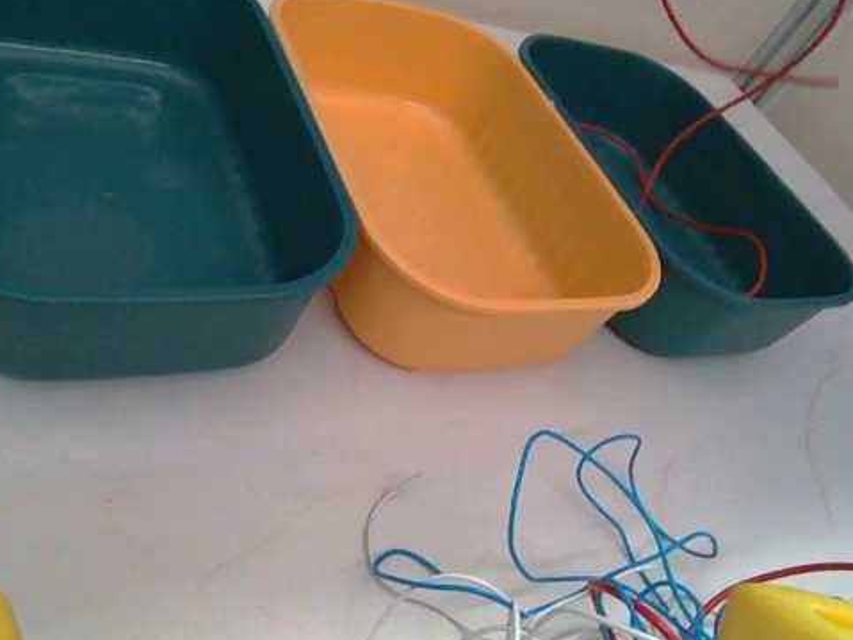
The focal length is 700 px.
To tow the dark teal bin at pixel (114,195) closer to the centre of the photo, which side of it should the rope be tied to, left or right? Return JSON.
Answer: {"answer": "right"}
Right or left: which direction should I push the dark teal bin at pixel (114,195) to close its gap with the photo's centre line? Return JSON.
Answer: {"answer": "right"}
